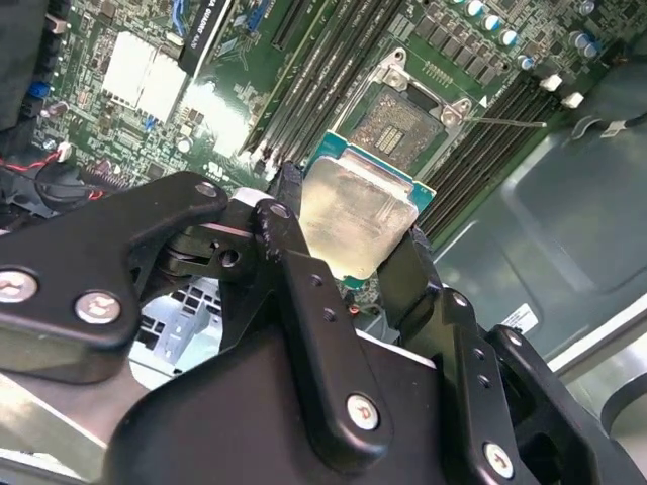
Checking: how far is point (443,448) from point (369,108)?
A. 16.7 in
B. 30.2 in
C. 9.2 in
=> C. 9.2 in
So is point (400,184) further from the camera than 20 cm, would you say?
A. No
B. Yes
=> A. No
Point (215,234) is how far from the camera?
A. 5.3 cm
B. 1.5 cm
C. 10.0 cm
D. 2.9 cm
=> C. 10.0 cm
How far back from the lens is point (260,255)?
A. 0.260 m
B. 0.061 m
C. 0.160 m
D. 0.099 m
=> D. 0.099 m
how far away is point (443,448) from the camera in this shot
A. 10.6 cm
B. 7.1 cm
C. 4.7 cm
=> B. 7.1 cm
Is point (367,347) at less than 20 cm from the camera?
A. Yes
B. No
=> A. Yes
